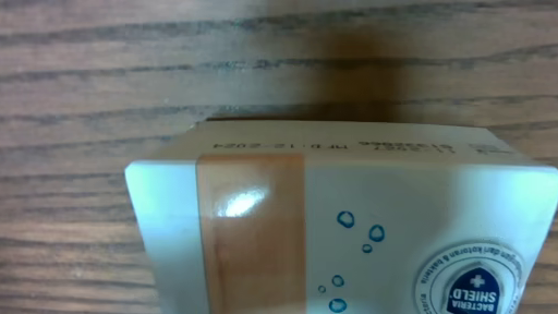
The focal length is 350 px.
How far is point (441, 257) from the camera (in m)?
0.063
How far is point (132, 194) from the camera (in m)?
0.062
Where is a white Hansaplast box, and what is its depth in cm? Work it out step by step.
Position in the image: (346, 234)
Edges: (149, 256), (536, 256)
Size in pixels = 536 - 149 = 387 px
Actual size: about 7.3 cm
Distance from the camera = focal length * actual size / size in pixels = 350 * 7.3 / 387 = 6.6 cm
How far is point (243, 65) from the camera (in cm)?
8.8
